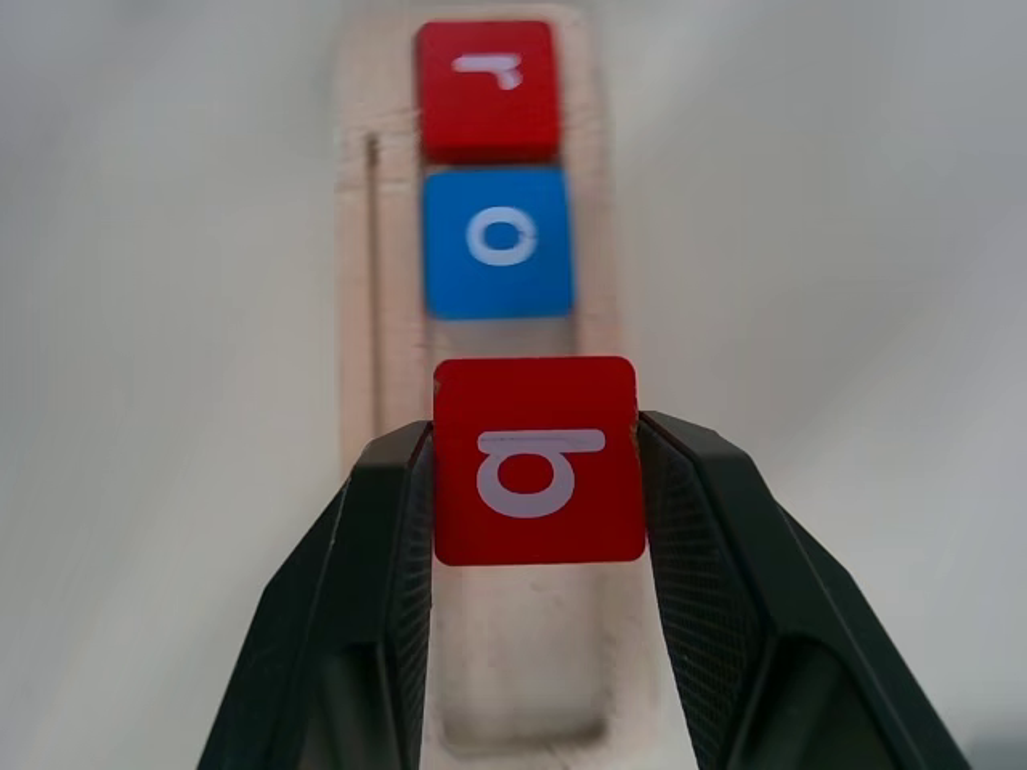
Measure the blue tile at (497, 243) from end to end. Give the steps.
Physical span ≈ 2.8 cm
Endpoints: (424, 247), (570, 241)
Span in pixels = √((570 − 424)² + (247 − 241)²) = 146 px
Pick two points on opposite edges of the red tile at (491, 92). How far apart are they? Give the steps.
Physical span ≈ 2.7 cm
Endpoints: (419, 92), (557, 92)
Span in pixels = 557 − 419 = 138 px
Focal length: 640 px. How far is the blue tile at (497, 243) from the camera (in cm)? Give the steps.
Depth = focal length × physical span ÷ span in pixels = 640 × 2.8 ÷ 146 = 12.3 cm
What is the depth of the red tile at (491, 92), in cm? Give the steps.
Depth = focal length × physical span ÷ span in pixels = 640 × 2.7 ÷ 138 = 12.5 cm
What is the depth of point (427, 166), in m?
0.13
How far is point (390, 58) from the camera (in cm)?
12.9
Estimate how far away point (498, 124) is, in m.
0.12
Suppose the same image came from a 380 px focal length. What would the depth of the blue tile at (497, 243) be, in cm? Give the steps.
Depth = focal length × physical span ÷ span in pixels = 380 × 2.8 ÷ 146 = 7.3 cm
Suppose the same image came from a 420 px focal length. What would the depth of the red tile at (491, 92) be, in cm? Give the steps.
Depth = focal length × physical span ÷ span in pixels = 420 × 2.7 ÷ 138 = 8.2 cm
